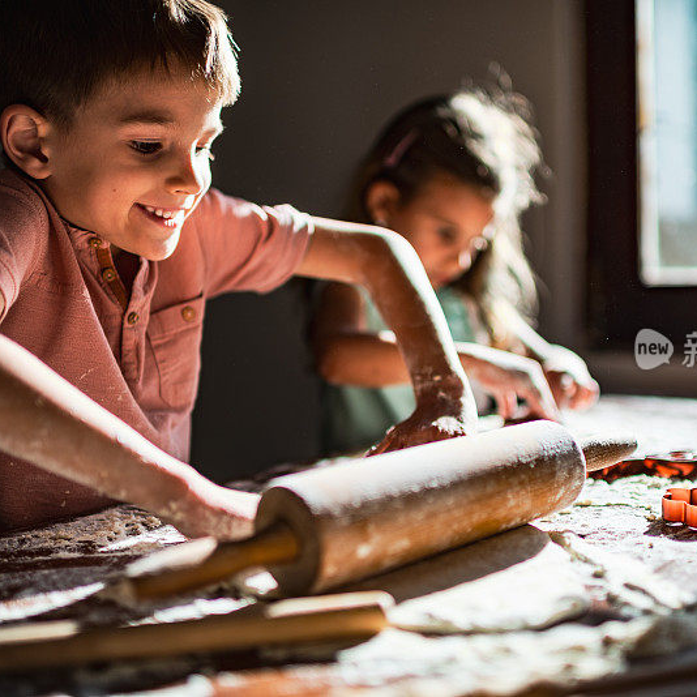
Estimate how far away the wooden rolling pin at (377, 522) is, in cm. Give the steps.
Edges: (134, 599), (626, 438)
Real span ≈ 39.8 cm
Span in pixels = √((626 - 134)² + (599 - 438)²) = 518 px
Focal length ≈ 850 px
Depth = focal length × real span / span in pixels = 850 × 39.8 / 518 = 65.3 cm
